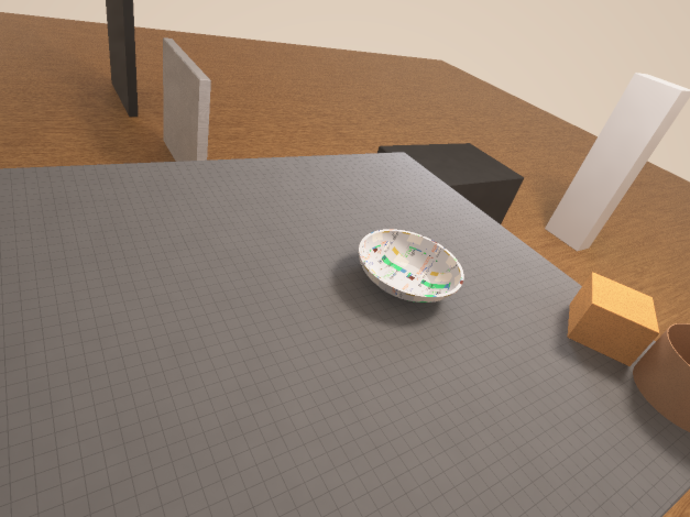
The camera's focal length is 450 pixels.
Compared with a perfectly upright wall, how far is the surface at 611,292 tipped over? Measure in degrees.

90

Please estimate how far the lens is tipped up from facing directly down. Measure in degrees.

55

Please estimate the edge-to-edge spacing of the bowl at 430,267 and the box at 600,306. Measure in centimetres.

19.1

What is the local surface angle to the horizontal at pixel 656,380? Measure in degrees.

89

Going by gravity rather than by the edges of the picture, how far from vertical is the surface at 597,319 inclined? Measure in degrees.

0

